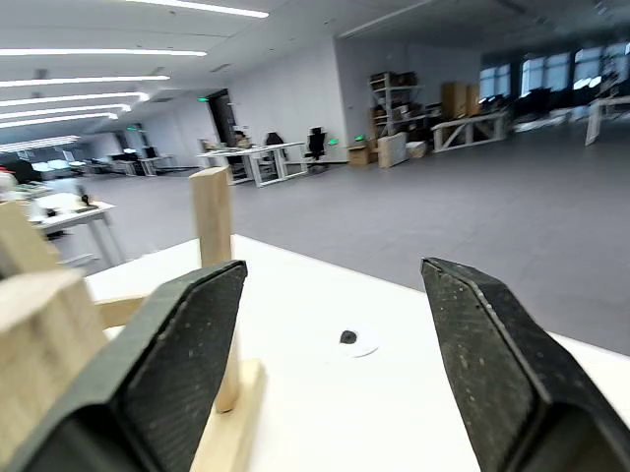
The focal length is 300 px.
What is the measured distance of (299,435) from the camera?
0.276 meters

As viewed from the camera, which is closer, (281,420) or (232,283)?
(232,283)

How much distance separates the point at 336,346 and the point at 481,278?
0.326 m

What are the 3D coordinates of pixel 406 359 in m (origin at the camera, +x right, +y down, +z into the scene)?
(0.091, 0.123, 0.339)

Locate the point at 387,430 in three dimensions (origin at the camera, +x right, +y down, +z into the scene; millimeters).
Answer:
(55, 159, 266)

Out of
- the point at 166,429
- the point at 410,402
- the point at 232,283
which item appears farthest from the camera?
the point at 410,402

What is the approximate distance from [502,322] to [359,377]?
11.54 inches

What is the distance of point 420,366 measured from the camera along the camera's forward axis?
1.071 ft

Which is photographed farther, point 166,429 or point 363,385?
point 363,385

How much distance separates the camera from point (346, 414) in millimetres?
288

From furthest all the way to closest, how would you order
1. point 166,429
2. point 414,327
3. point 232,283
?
point 414,327, point 232,283, point 166,429

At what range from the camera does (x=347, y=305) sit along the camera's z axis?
1.499ft

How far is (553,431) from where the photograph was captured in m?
0.049

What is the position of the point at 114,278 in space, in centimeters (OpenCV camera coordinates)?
(-51.6, 6.8, 73.1)

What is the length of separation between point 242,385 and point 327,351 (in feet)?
0.347

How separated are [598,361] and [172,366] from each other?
0.385m

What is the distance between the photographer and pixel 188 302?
0.067 m

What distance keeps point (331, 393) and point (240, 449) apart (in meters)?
0.099

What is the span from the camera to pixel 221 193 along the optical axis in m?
0.200

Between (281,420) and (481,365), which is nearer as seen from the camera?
(481,365)

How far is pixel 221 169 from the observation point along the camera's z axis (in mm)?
203

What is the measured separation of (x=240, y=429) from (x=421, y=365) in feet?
0.636

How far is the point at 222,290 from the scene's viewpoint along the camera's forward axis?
86 millimetres
